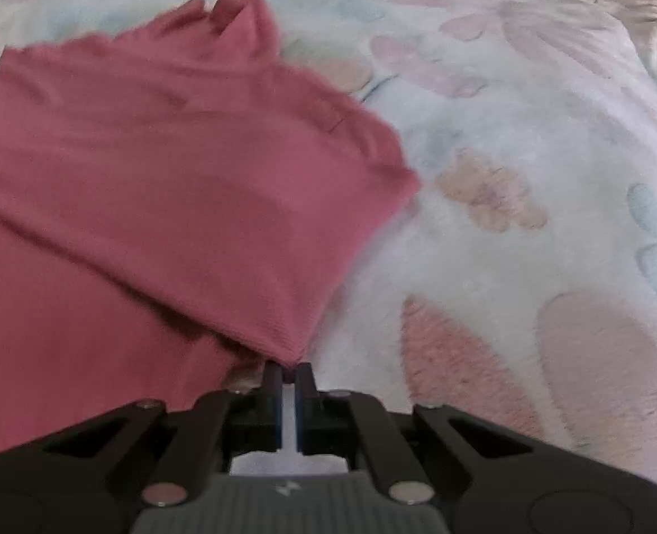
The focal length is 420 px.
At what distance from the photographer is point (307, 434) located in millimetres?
88

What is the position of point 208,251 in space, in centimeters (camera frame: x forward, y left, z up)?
(18.4, 5.4, 0.7)

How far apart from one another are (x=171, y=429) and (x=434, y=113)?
276 mm

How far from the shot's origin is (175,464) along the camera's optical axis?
61 mm

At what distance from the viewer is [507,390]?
17.2cm

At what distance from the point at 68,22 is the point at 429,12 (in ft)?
1.31

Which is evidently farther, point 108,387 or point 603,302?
point 603,302

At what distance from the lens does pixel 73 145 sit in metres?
0.22

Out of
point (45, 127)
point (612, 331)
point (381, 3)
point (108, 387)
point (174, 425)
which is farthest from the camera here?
point (381, 3)

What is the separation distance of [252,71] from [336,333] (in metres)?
0.20

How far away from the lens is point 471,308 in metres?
0.20

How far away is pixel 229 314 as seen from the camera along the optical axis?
15.3 cm

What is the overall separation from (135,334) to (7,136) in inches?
7.41

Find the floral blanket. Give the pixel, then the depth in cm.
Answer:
[546, 148], 27.6 cm

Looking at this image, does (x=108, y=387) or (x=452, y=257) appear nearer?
(x=108, y=387)

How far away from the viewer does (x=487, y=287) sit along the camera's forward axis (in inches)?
8.10

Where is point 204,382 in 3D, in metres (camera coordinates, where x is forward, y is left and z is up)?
(0.149, 0.046, -0.043)

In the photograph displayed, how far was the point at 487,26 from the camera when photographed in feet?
1.30
